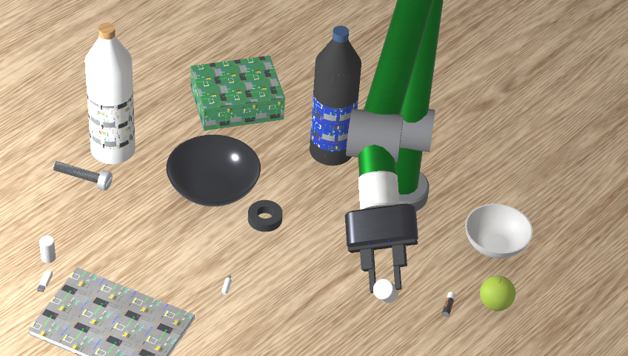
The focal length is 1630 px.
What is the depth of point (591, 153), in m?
3.29
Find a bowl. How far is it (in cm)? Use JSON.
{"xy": [498, 230], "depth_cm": 312.2}
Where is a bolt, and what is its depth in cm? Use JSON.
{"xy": [86, 174], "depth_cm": 314.4}
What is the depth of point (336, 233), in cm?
310.1
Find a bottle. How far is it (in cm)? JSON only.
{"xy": [334, 99], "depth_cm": 310.3}
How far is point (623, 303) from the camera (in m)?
3.01
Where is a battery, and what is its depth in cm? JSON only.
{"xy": [448, 304], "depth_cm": 297.3}
